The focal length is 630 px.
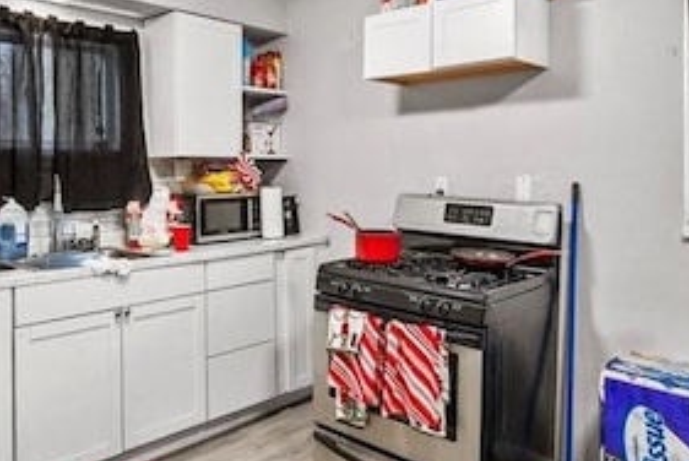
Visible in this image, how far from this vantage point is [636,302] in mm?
2720

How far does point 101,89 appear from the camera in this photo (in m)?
3.18

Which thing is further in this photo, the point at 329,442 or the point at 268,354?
the point at 268,354

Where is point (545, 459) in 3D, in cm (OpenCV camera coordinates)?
(81, 94, 280)

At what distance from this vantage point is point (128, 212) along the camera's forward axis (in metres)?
3.28

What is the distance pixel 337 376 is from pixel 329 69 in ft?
6.14

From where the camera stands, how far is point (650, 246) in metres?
2.67

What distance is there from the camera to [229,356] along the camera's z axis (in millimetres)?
3305

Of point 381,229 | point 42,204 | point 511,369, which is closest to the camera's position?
point 511,369

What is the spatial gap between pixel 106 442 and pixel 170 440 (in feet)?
1.30

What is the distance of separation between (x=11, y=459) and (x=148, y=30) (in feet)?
7.24

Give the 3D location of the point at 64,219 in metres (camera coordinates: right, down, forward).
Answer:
(-1.45, -0.06, 3.12)

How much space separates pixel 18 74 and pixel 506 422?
2.62 m

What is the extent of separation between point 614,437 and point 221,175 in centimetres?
229

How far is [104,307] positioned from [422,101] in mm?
1887

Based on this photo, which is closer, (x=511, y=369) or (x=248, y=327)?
(x=511, y=369)

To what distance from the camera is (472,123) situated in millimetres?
3165

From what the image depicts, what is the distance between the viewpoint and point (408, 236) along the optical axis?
130 inches

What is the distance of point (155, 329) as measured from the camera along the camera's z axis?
2.94 m

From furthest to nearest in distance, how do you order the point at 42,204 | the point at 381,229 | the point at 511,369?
the point at 381,229
the point at 42,204
the point at 511,369

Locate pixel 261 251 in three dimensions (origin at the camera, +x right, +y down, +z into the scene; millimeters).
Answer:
(-474, 104, 3434)

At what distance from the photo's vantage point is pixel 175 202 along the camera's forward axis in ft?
11.3

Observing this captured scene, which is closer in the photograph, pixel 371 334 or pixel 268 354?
pixel 371 334
